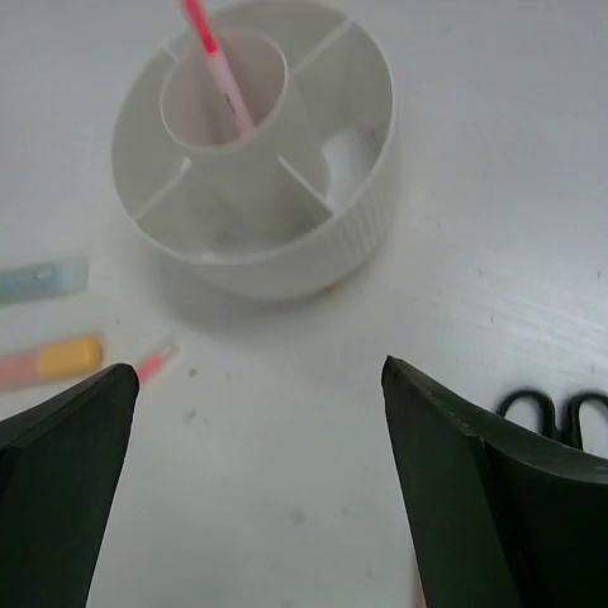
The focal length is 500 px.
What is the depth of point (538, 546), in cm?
6.1
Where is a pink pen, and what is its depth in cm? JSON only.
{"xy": [215, 60], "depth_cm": 22.7}
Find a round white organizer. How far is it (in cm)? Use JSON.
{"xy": [275, 212], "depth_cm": 25.5}
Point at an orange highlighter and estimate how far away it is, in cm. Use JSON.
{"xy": [72, 357], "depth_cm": 33.0}
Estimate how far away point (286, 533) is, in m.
0.278
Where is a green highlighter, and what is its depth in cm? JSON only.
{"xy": [52, 279], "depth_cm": 35.9}
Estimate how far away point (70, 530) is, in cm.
10.1
